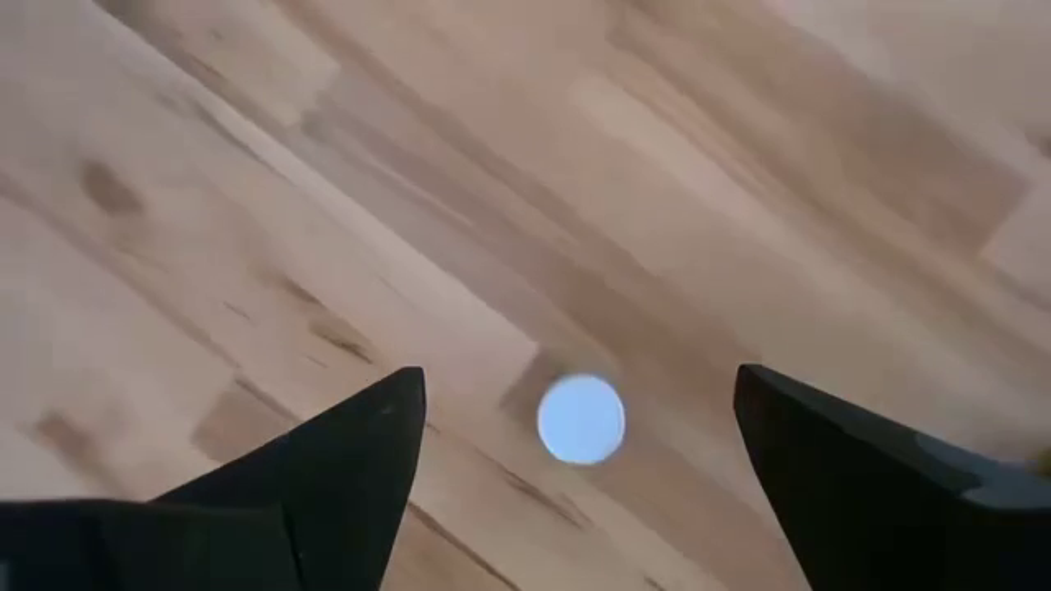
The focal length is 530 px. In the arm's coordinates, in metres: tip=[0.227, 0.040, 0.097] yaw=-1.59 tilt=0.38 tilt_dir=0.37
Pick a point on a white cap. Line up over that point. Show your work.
White cap: pixel (578, 417)
Going straight down, the gripper lands at: (603, 338)
Gap right in the picture ≈ -0.006 m
Gap up in the picture ≈ -0.018 m
Picture right, in the arm's axes = (cos(yaw), sin(yaw)) = (cos(-1.59), sin(-1.59)) = (-0.019, -1.000)
Picture up, in the arm's axes = (-sin(yaw), cos(yaw)) = (1.000, -0.019)
Move = gap right × picture right + gap up × picture up = -0.006 × (-0.019, -1.000) + (-0.018) × (1.000, -0.019) = (-0.018, 0.006) m
Target = tip + move = (0.227, 0.040) + (-0.018, 0.006) = (0.209, 0.046) m
Distance to move = √((-0.018)² + 0.006²) = 0.019 m
Lined up before the move (within 0.02 m)? 0.019 < 0.02, so yes
